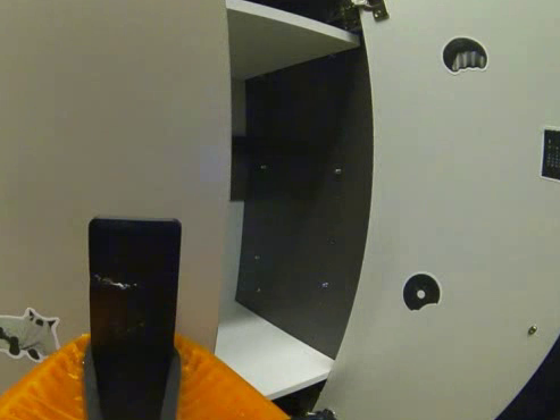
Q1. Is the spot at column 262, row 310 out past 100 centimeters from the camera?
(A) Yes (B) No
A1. B

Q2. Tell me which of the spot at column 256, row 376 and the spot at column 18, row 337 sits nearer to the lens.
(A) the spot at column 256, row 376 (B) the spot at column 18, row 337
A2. B

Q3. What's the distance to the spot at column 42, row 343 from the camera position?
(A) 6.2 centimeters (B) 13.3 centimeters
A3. B

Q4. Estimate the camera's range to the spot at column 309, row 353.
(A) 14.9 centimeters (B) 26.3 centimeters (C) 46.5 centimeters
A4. C

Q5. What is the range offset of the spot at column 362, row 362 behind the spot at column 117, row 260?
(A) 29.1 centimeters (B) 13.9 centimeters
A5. A

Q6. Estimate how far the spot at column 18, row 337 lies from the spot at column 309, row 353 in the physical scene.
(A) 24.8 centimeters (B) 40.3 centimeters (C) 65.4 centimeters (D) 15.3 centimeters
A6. B

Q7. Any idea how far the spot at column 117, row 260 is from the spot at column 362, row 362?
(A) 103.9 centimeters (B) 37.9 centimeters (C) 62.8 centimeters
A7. B

